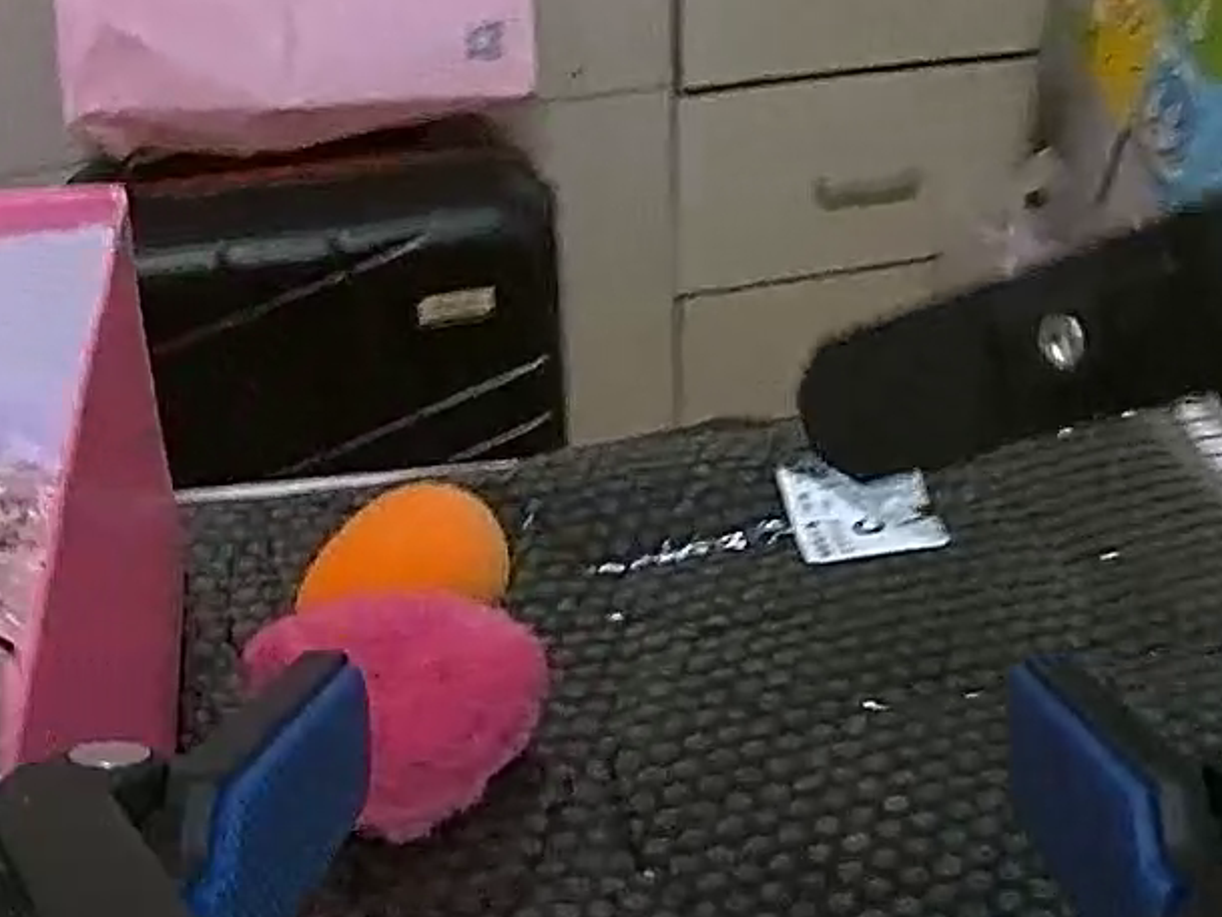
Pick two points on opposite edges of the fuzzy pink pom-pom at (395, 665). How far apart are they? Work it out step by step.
Real size ≈ 5.2 cm
Edges: (343, 599), (488, 783)
Size in pixels = √((488 - 343)² + (783 - 599)²) = 234 px
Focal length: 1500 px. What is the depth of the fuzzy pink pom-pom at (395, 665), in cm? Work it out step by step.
Distance from the camera = focal length × real size / size in pixels = 1500 × 5.2 / 234 = 33.3 cm
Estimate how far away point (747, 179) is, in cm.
125.5
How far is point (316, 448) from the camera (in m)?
0.97
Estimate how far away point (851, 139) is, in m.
1.27
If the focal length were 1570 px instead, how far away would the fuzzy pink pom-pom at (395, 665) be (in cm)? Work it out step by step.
Distance from the camera = focal length × real size / size in pixels = 1570 × 5.2 / 234 = 34.9 cm
